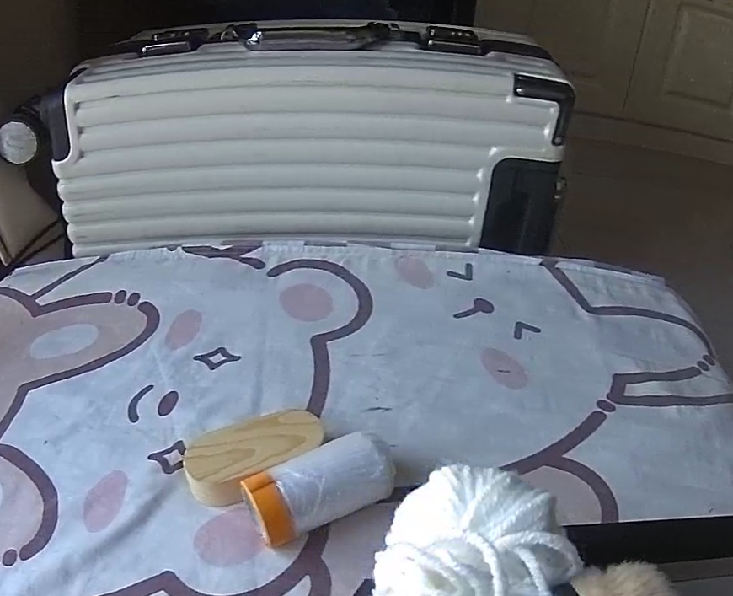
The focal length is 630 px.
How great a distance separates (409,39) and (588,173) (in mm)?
770

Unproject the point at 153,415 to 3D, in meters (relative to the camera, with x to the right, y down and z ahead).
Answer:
(-0.157, 0.078, 0.436)

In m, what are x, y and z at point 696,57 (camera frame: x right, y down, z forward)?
(0.716, -0.601, 1.243)

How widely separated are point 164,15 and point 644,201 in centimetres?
92.2

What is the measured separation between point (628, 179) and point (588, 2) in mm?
411

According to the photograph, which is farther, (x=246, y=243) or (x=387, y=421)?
(x=246, y=243)

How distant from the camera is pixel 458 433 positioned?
0.419 meters

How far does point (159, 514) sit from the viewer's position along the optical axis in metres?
0.366

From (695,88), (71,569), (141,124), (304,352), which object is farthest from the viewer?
(695,88)

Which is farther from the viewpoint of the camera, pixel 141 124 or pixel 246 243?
pixel 246 243

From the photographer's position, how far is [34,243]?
2.096 ft

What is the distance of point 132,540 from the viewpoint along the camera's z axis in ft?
1.146

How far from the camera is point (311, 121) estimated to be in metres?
0.544

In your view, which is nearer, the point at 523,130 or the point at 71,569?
the point at 71,569

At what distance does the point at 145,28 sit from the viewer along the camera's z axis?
74.3 centimetres

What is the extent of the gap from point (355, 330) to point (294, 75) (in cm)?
22.7

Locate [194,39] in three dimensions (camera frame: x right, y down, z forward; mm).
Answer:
(-179, -268, 586)

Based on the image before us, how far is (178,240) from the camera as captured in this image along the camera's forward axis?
24.06 inches

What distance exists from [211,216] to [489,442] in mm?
349

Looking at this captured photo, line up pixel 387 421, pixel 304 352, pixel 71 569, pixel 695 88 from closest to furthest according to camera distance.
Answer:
pixel 71 569
pixel 387 421
pixel 304 352
pixel 695 88

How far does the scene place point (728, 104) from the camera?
129.3 centimetres

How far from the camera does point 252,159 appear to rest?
0.564 m
